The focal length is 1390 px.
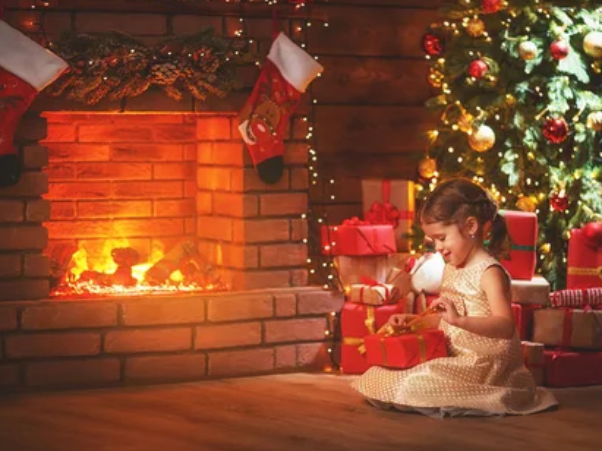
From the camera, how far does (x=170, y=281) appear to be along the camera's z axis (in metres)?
6.21

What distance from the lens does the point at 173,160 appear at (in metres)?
6.44

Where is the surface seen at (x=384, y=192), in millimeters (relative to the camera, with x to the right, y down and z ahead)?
(394, -156, 6555)

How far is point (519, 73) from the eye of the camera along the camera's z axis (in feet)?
21.5

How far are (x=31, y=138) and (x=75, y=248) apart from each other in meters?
0.73

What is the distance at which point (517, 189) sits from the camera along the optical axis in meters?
6.49

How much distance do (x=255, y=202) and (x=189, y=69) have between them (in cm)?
70

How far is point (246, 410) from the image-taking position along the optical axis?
5.25m

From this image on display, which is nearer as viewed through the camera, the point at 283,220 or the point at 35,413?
the point at 35,413

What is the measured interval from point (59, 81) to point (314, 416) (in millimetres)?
1720

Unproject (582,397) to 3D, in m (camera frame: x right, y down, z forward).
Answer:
(1.13, 0.69, 5.58)

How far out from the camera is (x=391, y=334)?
522 cm

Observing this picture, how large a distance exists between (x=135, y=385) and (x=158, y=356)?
16cm

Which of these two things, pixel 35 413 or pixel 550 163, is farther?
pixel 550 163

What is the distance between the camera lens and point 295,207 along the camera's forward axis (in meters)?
6.21

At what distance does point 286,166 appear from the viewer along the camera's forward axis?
6.18 meters

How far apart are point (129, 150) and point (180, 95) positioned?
60cm

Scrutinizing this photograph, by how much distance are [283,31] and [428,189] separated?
3.87 ft

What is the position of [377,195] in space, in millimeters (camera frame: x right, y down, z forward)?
(360, -142, 6570)

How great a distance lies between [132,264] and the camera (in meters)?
6.19
